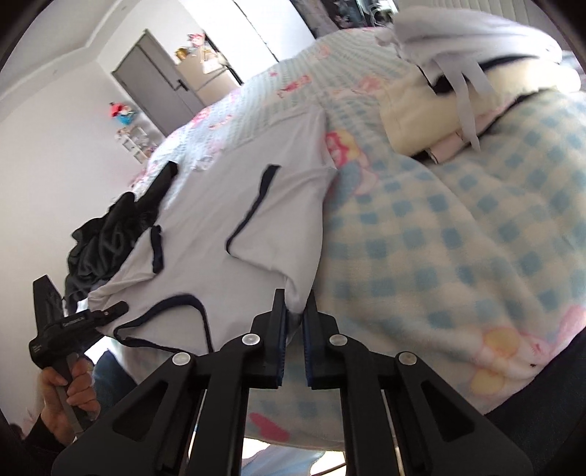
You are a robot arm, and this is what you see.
Q1. Tell me how far into the scene pixel x=288, y=63 sits, measured from the camera. (Unit: cm)
A1. 84.4 centimeters

Q2. How far is pixel x=143, y=198 away from pixel x=288, y=63 in cm?
A2. 89.5 centimeters

Q3. Distance of pixel x=188, y=99 from the lens in cm?
A3. 215.7 centimeters

Q4. How far would I have to move to get from pixel x=267, y=416 to pixel x=105, y=315 in a straight line in cm?
A4. 25.6 centimeters

